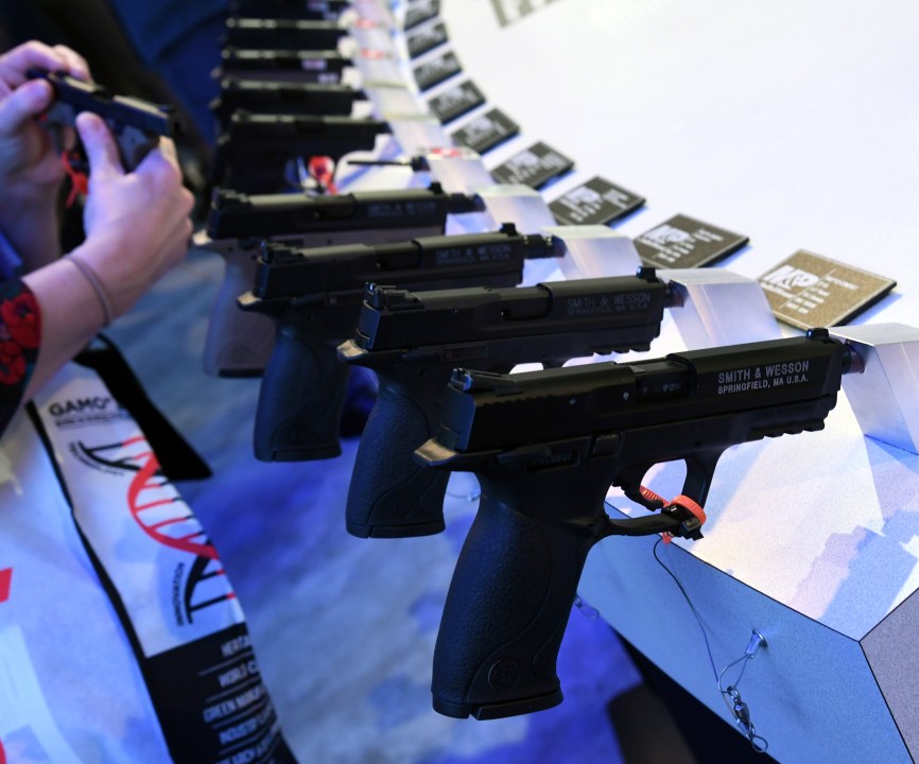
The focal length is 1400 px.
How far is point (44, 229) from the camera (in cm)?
87.7
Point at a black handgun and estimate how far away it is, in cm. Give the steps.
Position in the image: (572, 479)
Opposite edges: (432, 682), (824, 329)
Apparent span = √((824 − 432)² + (682 − 329)²) = 528 px
True span ≈ 19.9 cm
Distance from the camera = focal length × true span ÷ apparent span = 1400 × 19.9 ÷ 528 = 52.8 cm
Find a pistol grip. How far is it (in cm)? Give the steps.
Position in the image: (507, 613)
Opposite edges: (480, 717), (531, 516)
Apparent span = √((531 − 480)² + (717 − 516)²) = 207 px
True span ≈ 7.8 cm
Distance from the camera = focal length × true span ÷ apparent span = 1400 × 7.8 ÷ 207 = 52.8 cm
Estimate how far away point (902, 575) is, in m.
0.531
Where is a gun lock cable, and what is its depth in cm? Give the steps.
Position in the image: (718, 675)
Opposite edges: (663, 539), (765, 751)
Apparent span = √((765 − 663)² + (751 − 539)²) = 235 px
True span ≈ 9.8 cm
Distance from the camera = focal length × true span ÷ apparent span = 1400 × 9.8 ÷ 235 = 58.4 cm
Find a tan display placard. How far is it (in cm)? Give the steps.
Position in the image: (820, 290)
Opposite edges: (763, 289), (893, 288)
Apparent span = √((893 − 763)² + (289 − 288)²) = 130 px
True span ≈ 6.1 cm
Distance from the camera = focal length × true span ÷ apparent span = 1400 × 6.1 ÷ 130 = 65.7 cm
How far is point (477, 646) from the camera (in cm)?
52.6
